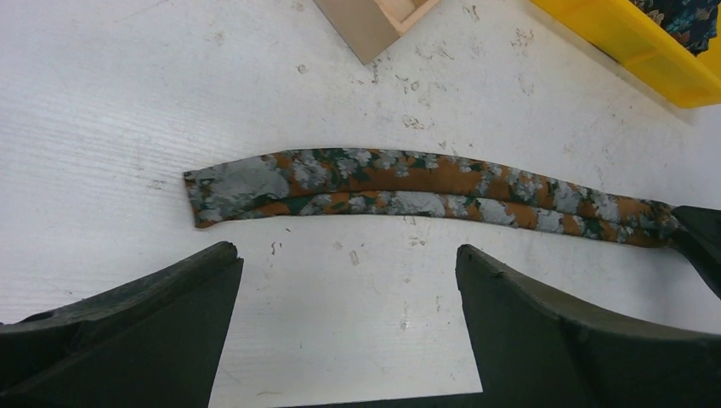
Is the spot at column 620, row 70 at less than 200 millimeters from the camera? Answer in JSON. Answer: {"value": false}
Say the depth of the spot at column 84, row 24. Report lengths in millimetres. Answer in JSON. Answer: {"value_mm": 209}
Is the spot at column 564, row 195 more than 600 millimeters from where the picture was taken? Answer in JSON. Answer: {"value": false}
Which object, the spot at column 370, row 101 or the spot at column 554, row 19, has more distance to the camera? Answer in JSON. Answer: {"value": "spot at column 554, row 19"}
The spot at column 459, row 104 is less than 600 millimeters from camera, true? Answer in JSON. Answer: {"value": true}
